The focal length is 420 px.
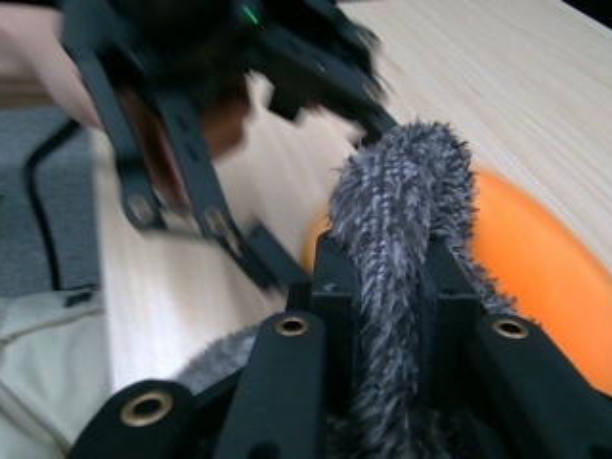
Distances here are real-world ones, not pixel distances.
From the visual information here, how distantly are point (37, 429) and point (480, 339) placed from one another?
0.317 meters

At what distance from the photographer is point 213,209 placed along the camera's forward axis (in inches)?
5.12

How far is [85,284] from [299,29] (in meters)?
1.024

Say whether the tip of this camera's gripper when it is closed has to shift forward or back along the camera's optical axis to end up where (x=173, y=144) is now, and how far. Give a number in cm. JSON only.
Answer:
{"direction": "forward", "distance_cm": 2.1}

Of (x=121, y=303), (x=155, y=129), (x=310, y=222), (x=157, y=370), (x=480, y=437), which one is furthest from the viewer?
(x=310, y=222)

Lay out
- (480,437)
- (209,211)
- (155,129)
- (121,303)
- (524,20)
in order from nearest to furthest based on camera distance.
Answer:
(480,437) → (209,211) → (155,129) → (121,303) → (524,20)

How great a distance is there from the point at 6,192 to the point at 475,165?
4.389ft

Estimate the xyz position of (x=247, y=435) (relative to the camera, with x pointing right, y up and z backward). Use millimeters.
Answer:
(-7, -23, -48)

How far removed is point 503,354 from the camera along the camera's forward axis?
0.196ft

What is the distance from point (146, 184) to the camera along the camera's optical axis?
5.05 inches

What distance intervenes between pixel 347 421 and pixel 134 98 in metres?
0.124

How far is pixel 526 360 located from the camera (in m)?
0.058

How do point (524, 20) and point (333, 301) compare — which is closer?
point (333, 301)

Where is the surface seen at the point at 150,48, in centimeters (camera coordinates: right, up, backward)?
(-5.0, 5.8, -13.7)

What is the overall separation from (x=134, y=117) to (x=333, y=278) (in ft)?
0.343

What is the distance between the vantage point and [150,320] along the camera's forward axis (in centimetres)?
23.4

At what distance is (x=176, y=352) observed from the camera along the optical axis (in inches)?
8.72

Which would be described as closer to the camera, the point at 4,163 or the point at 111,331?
the point at 111,331

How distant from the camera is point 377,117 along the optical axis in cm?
15.6

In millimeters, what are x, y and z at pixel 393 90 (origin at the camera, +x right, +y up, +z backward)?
(83, 131, -388)

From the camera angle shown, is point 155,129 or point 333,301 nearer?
point 333,301

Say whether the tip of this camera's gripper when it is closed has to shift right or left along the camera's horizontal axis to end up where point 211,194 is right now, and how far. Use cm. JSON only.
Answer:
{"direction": "left", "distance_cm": 4.6}

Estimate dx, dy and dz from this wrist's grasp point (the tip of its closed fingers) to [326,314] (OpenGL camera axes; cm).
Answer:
(-1.3, -0.9, 3.8)

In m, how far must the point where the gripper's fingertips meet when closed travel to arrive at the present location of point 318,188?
0.194

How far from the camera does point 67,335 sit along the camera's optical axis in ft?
1.082

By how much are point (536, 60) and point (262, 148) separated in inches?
12.81

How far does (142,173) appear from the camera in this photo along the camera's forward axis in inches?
5.07
